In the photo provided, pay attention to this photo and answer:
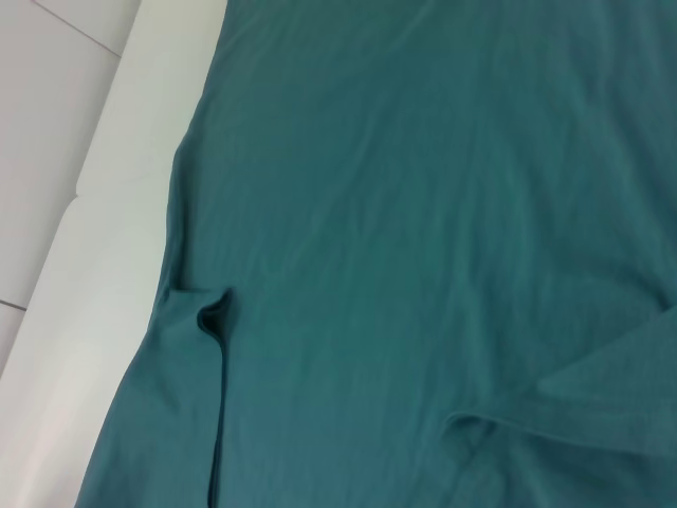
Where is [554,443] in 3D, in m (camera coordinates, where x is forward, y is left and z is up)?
(0.287, -0.093, -0.083)

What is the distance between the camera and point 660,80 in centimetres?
32.3

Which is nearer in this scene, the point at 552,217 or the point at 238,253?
the point at 552,217

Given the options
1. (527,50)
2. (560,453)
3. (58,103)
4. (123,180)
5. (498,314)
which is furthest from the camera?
(58,103)

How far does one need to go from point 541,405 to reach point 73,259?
2.053ft

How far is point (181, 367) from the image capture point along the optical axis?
1.645 feet

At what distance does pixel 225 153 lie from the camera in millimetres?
602

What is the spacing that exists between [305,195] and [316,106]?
0.085 meters

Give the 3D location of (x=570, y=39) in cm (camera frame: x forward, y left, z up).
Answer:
(37.5, -13.1, 12.6)

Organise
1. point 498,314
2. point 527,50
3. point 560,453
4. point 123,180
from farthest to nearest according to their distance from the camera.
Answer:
point 123,180, point 527,50, point 498,314, point 560,453

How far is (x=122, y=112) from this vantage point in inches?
32.91

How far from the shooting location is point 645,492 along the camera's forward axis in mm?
255

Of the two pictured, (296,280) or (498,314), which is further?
(296,280)

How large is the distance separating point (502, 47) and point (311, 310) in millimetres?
211

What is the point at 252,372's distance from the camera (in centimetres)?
45.3

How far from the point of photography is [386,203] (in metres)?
0.425

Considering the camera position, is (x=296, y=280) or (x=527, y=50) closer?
(x=527, y=50)

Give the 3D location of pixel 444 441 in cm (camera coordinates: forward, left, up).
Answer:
(32.6, -5.1, -9.3)

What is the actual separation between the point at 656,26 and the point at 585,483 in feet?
0.767

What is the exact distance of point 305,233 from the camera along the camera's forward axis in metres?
0.472

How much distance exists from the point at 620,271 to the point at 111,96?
2.543 feet

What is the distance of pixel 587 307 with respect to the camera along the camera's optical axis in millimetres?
301

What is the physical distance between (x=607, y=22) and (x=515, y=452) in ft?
0.786
